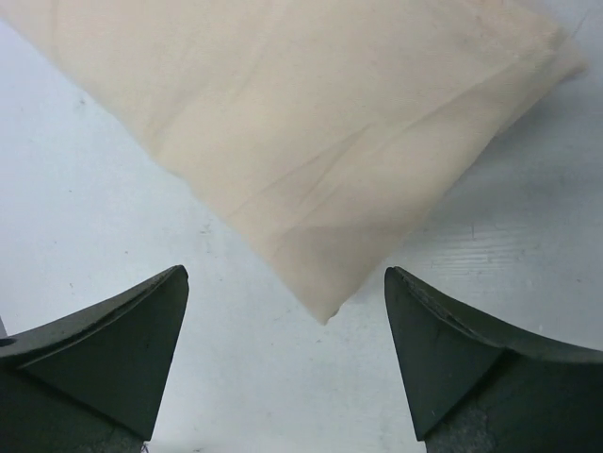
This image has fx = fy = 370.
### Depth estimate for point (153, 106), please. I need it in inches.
It's roughly 9.9in from the lens.

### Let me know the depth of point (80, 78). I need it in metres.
I'd say 0.277m.

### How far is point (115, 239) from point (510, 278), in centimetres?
They're about 34.4cm apart.

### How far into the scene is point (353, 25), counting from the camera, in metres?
It's about 0.191m away.

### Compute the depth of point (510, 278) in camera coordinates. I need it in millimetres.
It's 226mm away.

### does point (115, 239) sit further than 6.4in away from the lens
Yes.

